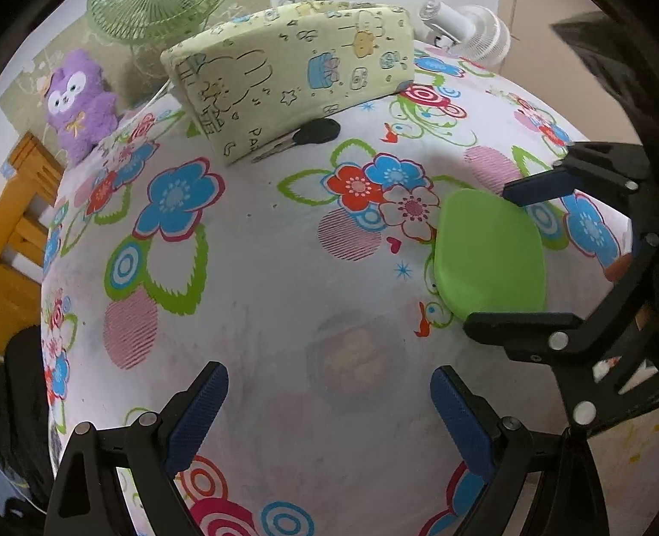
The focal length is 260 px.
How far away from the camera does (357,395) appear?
0.357 ft

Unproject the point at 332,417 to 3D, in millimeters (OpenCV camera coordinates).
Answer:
(2, 67, 105)

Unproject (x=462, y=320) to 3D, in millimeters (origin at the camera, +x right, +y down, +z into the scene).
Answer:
(68, 25, 120)

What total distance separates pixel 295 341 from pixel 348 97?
0.199 m

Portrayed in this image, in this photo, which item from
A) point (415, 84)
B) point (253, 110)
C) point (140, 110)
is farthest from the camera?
point (140, 110)

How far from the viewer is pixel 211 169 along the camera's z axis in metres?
0.187

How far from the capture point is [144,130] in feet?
0.854

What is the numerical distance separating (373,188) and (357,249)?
47 millimetres

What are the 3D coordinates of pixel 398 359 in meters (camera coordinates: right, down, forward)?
(0.033, 0.042, 0.115)

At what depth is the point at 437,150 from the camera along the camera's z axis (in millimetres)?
177

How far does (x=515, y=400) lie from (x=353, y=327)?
0.097 metres

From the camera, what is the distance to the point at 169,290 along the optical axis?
0.465ft

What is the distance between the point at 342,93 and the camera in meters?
0.186

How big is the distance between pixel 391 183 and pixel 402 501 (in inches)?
7.13

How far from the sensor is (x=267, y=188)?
0.169m

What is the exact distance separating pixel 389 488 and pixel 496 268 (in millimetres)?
123

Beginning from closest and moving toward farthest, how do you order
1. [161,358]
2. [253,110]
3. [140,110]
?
[161,358] < [253,110] < [140,110]

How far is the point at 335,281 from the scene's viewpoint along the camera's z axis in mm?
135

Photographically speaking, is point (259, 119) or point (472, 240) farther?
point (259, 119)

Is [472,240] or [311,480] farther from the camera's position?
[472,240]

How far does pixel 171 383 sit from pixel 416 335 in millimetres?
133

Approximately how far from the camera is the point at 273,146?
7.48 inches

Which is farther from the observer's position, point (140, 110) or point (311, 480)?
point (140, 110)
